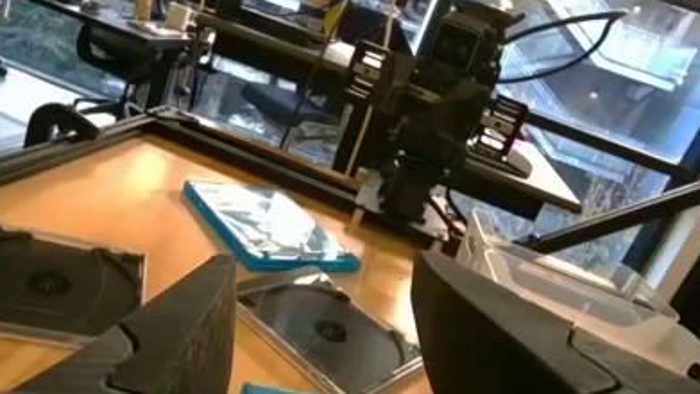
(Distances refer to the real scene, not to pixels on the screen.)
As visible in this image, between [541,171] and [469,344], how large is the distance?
3.870 feet

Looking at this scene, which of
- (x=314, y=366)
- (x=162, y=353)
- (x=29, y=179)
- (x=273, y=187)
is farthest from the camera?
(x=273, y=187)

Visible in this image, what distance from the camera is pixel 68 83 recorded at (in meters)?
3.408

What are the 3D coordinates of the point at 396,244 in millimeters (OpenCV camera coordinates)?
(55, 59, 740)

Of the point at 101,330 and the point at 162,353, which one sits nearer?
the point at 162,353

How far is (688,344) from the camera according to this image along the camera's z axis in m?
0.578

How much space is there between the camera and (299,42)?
45.74 inches

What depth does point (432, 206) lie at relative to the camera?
0.808m

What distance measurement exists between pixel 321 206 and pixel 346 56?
49.1cm

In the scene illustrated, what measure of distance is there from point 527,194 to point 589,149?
8.213 ft

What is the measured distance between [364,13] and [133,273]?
1572mm

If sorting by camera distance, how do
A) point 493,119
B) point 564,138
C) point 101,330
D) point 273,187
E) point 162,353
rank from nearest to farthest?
1. point 162,353
2. point 101,330
3. point 493,119
4. point 273,187
5. point 564,138

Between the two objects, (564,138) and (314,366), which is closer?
(314,366)

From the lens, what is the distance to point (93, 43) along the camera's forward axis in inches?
113.61

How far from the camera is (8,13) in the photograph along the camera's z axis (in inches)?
127.99

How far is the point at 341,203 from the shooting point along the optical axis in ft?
2.556

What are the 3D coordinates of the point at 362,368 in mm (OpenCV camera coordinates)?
(8, 130, 451)

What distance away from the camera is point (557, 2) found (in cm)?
323.8

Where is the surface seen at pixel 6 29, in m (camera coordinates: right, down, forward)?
(-2.143, -1.048, 3.331)

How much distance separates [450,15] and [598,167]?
3002 millimetres

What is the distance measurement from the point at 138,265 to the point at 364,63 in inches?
13.20

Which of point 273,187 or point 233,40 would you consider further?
point 233,40

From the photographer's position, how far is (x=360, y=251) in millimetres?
676
